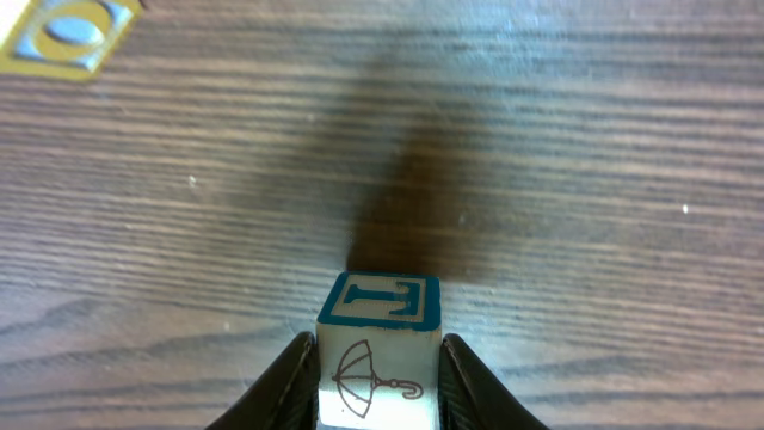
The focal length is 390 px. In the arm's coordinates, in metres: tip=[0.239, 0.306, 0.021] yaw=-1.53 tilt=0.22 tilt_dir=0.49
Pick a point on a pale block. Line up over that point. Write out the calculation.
Pale block: pixel (377, 327)
Going straight down, the gripper lands at: (377, 355)
Error right in the image: about 0.000 m
Error up in the image: about 0.012 m
Image right, in the arm's axes = (cos(yaw), sin(yaw)) = (cos(-1.53), sin(-1.53)) = (0.041, -0.999)
Image up, in the arm's axes = (-sin(yaw), cos(yaw)) = (0.999, 0.041)
Move = error right * image right + error up * image up = 0.000 * (0.041, -0.999) + 0.012 * (0.999, 0.041) = (0.012, 0.000) m
Target = tip + move = (0.239, 0.306) + (0.012, 0.000) = (0.251, 0.306) m
Distance to move = sqrt(0.012^2 + 0.000^2) = 0.012 m
Lined up to begin with (within 0.02 m)? 0.012 < 0.02, so yes
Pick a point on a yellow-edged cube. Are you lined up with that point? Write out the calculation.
Yellow-edged cube: pixel (62, 35)
Going straight down, the gripper lands at: (377, 355)
Error right in the image: about -0.081 m
Error up in the image: about 0.076 m
Image right, in the arm's axes = (cos(yaw), sin(yaw)) = (cos(-1.53), sin(-1.53)) = (0.041, -0.999)
Image up, in the arm's axes = (-sin(yaw), cos(yaw)) = (0.999, 0.041)
Move = error right * image right + error up * image up = -0.081 * (0.041, -0.999) + 0.076 * (0.999, 0.041) = (0.073, 0.084) m
Target = tip + move = (0.239, 0.306) + (0.073, 0.084) = (0.312, 0.390) m
Distance to move = sqrt(0.073^2 + 0.084^2) = 0.111 m
Lined up (within 0.02 m)? 0.111 >= 0.02, so no
